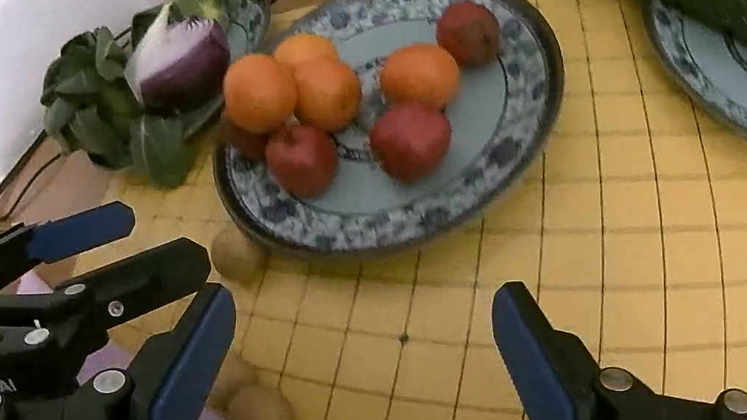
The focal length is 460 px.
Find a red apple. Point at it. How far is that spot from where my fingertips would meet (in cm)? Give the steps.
Where the fingertips would meet: at (369, 294), depth ≈ 12.9 cm
Red apple: at (300, 155), depth ≈ 18.8 cm
Ahead = object depth - fingertip depth = 18.8 - 12.9 = 5.9 cm
Right of the fingertips ≈ -2.8 cm
Down from the fingertips ≈ -4.2 cm
Total distance = √(ahead² + right² + down²) = √(5.9² + (-2.8)² + (-4.2)²) = 7.8 cm
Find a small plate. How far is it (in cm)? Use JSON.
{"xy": [503, 112], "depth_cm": 19.0}
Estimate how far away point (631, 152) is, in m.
0.16
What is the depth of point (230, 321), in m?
0.11
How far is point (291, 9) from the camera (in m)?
0.33
